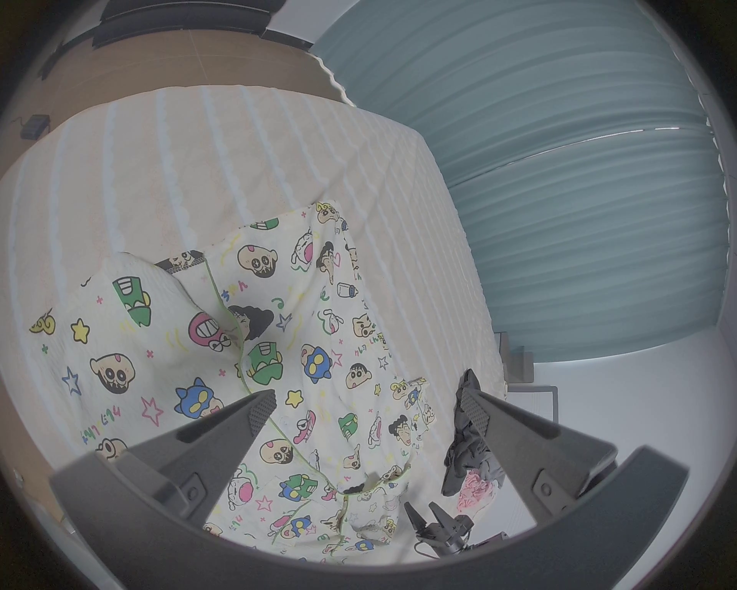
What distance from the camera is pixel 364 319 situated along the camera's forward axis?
1.100 ft

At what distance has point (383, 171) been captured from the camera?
47.8 centimetres

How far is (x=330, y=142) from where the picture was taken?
14.01 inches

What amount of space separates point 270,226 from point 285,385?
199 mm

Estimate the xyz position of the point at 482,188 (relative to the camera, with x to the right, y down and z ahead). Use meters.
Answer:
(0.724, -0.674, 1.052)

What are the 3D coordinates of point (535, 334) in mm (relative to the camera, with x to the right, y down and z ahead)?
(1437, 336, 1373)

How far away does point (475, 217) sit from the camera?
3.898 ft

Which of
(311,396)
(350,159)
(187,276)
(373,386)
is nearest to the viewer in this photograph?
(187,276)

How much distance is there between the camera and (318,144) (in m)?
0.328

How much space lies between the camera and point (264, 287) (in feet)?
0.715

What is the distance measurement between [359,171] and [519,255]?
1.289 meters

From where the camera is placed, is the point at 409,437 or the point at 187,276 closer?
the point at 187,276

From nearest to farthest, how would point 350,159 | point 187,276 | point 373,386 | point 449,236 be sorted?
point 187,276 → point 373,386 → point 350,159 → point 449,236

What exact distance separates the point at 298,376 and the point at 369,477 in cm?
25.1

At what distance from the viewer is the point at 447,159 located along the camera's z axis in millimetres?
1060

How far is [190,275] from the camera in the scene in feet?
0.542

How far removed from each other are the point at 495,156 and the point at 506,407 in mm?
1395

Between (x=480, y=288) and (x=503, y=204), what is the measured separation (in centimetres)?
57.4

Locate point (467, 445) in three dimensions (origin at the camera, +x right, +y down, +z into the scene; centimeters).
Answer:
(32.0, 48.2, 49.9)

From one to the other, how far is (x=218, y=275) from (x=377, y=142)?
21.95 inches

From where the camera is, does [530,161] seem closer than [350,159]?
No

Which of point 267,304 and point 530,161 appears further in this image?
point 530,161

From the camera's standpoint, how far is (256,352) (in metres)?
0.195
